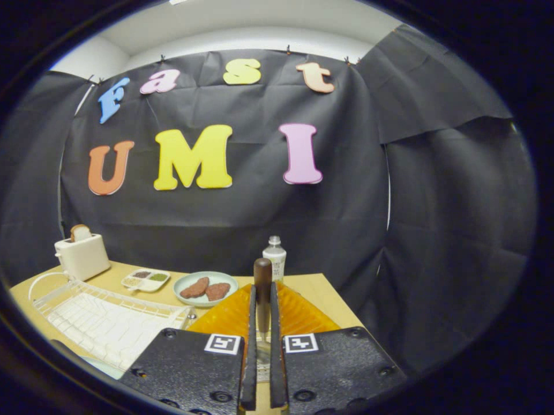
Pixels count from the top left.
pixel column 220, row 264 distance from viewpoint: 718 millimeters
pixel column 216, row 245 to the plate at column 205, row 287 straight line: 248 millimeters
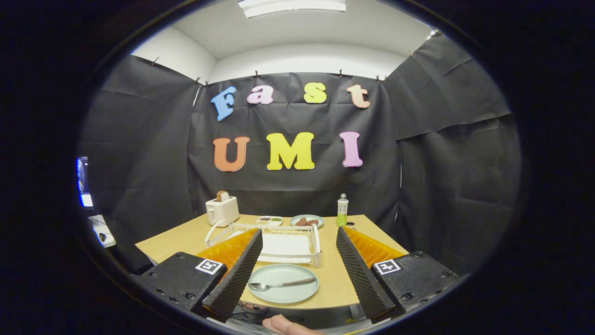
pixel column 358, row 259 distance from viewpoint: 80 millimeters
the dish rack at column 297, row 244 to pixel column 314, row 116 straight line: 1004 millimeters
